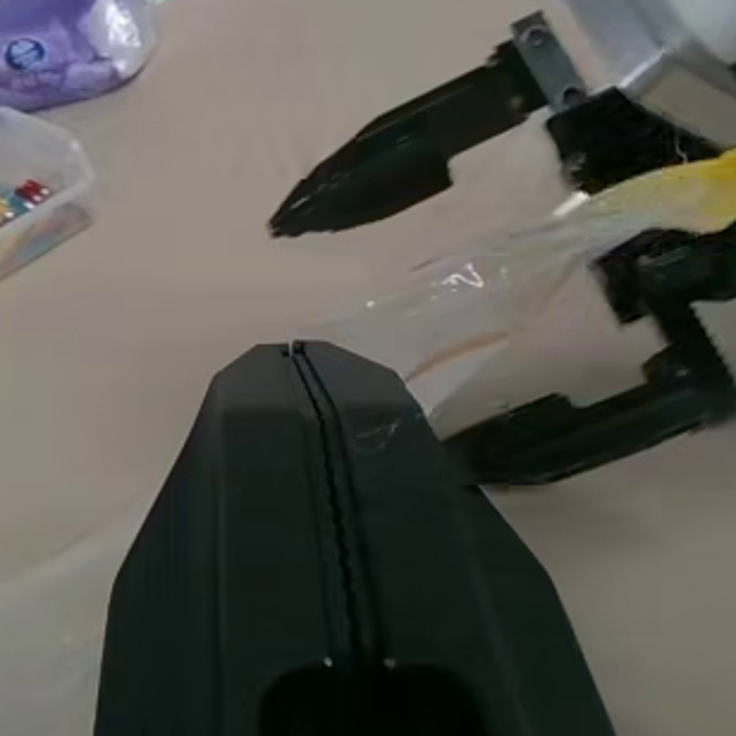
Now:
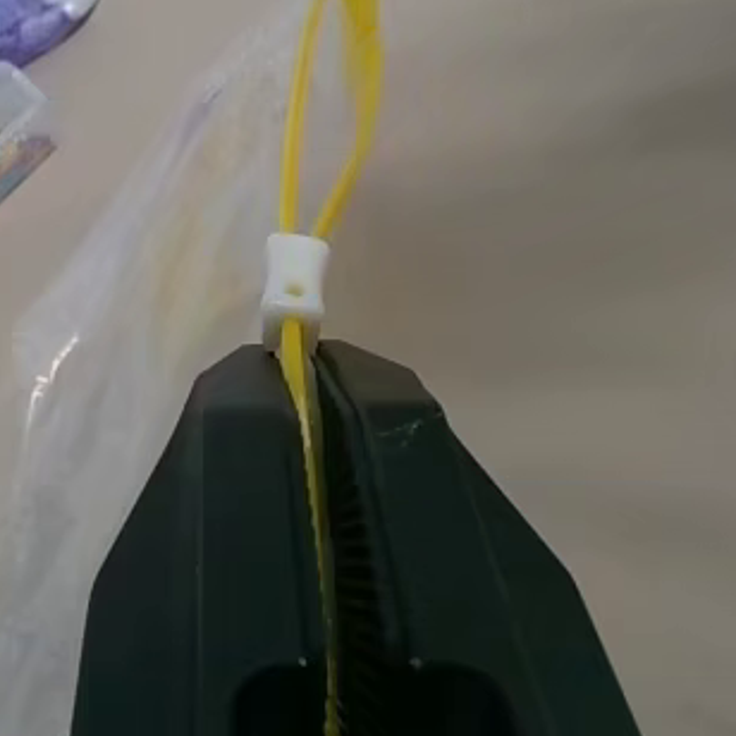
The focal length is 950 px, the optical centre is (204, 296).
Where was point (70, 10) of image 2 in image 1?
[121, 68]
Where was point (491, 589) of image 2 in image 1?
on the gripper
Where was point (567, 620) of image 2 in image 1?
on the gripper
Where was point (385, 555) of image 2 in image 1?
on the gripper
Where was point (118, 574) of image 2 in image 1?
on the gripper
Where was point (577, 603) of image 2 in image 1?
on the gripper
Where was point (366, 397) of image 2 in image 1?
on the gripper
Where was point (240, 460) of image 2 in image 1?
on the gripper
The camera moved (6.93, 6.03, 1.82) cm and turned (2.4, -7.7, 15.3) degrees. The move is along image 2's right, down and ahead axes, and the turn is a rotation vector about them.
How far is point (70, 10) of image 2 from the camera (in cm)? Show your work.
Same point in image 1: (121, 68)
Lens distortion: small
With the camera's turn undone = (121, 68) rotated by (-2.4, 7.7, -15.3) degrees = (196, 123)
Shift in x = 196 − 70 = 126 px
Pixels from centre = 196 − 204 = -8 px
Depth = (focal length × move right − pixels from centre × move ahead) ÷ shift = (950 × 6.93 − (-8) × 1.82) ÷ 126 = (6583.5 − (-14.56)) ÷ 126 = 6598.06 ÷ 126 = 52.4 cm
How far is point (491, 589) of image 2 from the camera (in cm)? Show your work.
Same point in image 1: it moves with the camera, so can't triangulate
Depth ≈ 6.3 cm
